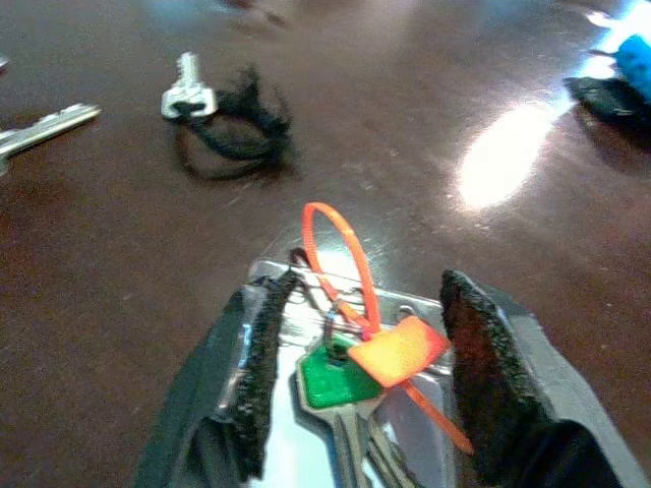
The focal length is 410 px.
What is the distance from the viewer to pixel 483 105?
0.768 ft

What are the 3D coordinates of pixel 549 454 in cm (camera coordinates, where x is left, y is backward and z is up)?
(-3.8, -6.9, -3.7)

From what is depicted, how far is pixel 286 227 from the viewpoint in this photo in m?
0.149

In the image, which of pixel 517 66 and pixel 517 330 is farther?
pixel 517 66

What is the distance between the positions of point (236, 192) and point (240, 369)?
0.304ft

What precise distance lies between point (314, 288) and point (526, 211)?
0.107m

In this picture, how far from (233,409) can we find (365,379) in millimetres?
50

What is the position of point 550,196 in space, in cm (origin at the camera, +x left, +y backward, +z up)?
(-10.4, -18.9, 1.8)

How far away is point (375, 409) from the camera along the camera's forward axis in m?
0.109

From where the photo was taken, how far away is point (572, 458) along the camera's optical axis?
0.066 m

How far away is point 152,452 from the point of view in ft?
0.204

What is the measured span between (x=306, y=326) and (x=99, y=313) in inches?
2.35

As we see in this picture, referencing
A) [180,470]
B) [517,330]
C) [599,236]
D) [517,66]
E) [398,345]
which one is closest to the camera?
[180,470]

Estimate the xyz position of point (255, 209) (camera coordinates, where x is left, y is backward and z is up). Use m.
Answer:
(0.025, -0.152, 0.010)

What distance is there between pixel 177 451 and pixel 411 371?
58mm

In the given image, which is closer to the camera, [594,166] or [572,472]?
[572,472]

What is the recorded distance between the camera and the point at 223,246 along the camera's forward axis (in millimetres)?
140

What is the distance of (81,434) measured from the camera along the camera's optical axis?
0.099m

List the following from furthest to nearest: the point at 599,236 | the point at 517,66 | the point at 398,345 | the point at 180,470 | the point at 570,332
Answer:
1. the point at 517,66
2. the point at 599,236
3. the point at 570,332
4. the point at 398,345
5. the point at 180,470

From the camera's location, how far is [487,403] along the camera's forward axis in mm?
79

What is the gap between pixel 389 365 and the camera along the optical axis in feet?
0.326

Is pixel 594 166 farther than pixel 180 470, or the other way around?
pixel 594 166

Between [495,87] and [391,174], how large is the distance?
4.72 inches
